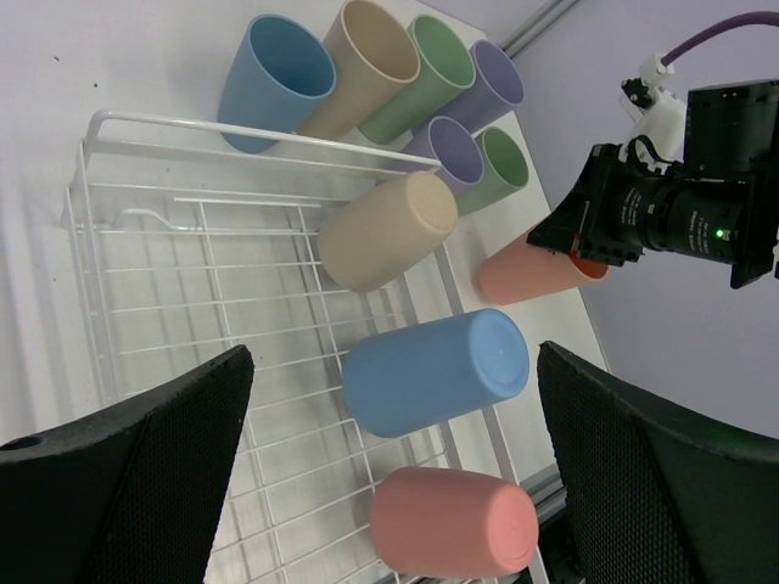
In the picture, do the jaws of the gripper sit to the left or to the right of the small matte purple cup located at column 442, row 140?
left
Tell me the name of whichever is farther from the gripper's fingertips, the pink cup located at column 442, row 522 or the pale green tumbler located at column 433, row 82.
the pale green tumbler
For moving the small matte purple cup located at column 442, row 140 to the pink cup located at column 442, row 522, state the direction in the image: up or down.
down
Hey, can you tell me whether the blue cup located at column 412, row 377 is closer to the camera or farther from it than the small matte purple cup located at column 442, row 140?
closer
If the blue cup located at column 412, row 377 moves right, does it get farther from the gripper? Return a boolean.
true
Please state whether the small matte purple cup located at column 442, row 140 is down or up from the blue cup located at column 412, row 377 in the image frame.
up
